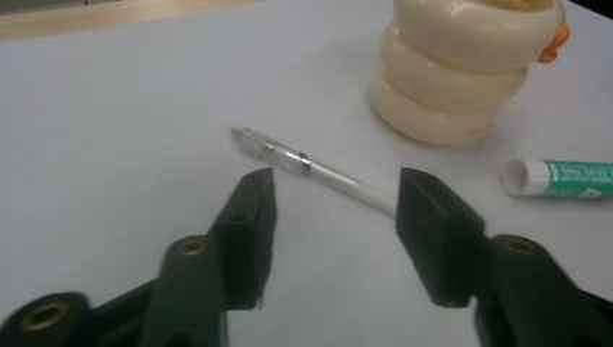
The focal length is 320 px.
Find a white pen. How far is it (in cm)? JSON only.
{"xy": [286, 158], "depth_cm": 21.4}
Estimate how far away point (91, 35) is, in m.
0.281
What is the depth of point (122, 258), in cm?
16.2
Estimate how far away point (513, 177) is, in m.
0.213
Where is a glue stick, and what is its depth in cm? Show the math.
Location: (554, 178)
Opposite edges: (556, 195), (558, 160)
Size in the image = √((558 - 556)² + (195 - 160)²) = 35 px
Physical size ≈ 2.3 cm
Depth = focal length · physical size / size in the image = 320 · 2.3 / 35 = 21.0 cm
